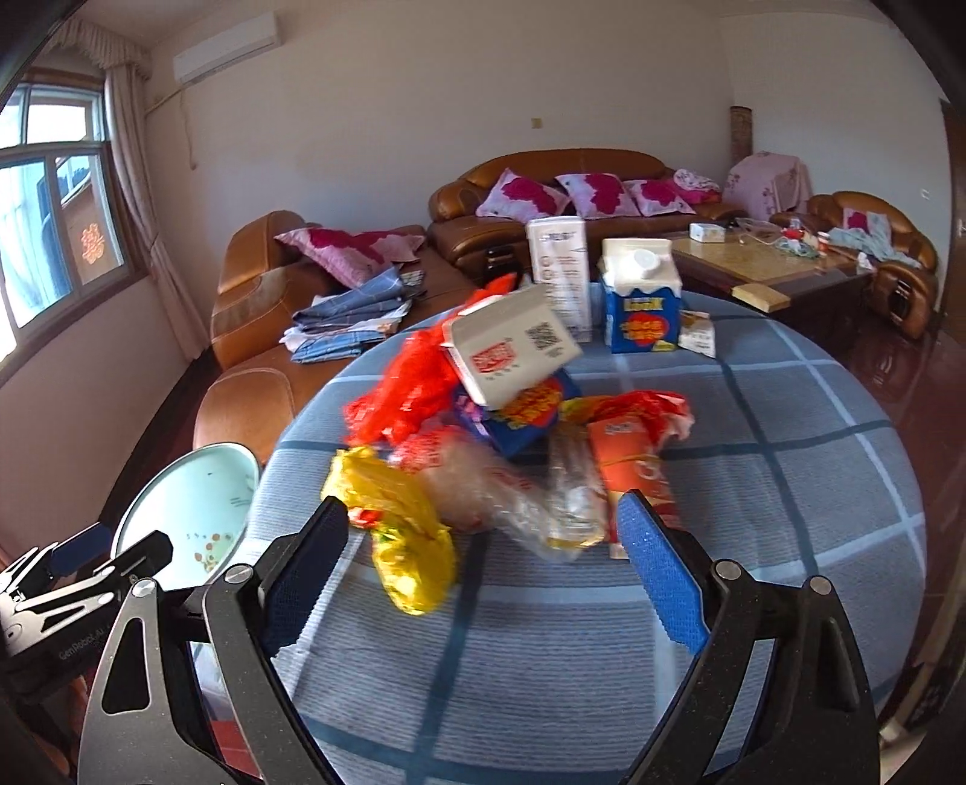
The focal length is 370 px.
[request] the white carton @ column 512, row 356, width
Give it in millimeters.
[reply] 73 mm
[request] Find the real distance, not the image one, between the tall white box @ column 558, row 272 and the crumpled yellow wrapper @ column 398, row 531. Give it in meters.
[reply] 0.282 m
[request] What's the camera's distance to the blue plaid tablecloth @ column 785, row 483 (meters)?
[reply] 0.189 m
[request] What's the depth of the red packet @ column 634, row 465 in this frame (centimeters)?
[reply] 20.4 cm
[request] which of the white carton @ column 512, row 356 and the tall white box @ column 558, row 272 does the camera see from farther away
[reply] The tall white box
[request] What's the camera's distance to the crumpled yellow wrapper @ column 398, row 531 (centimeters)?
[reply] 18.5 cm
